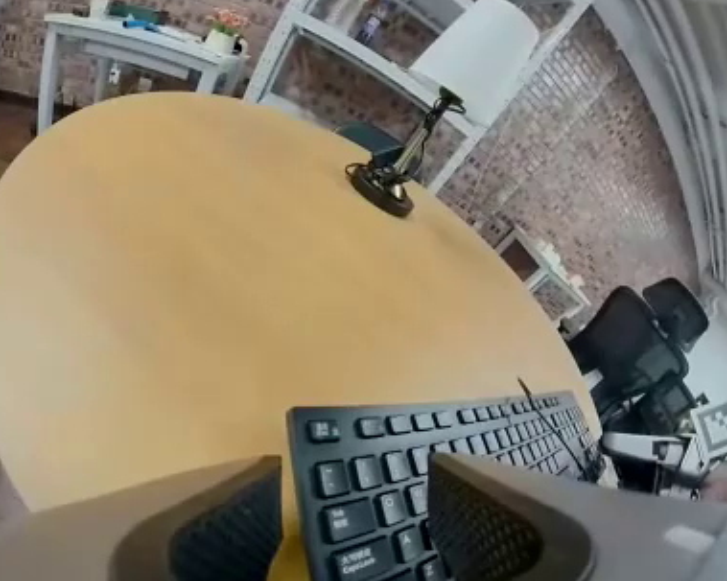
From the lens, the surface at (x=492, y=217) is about 230.7 cm away.
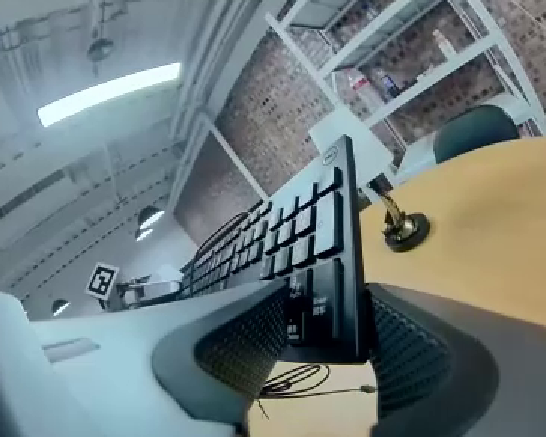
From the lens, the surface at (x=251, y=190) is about 379.1 cm away.
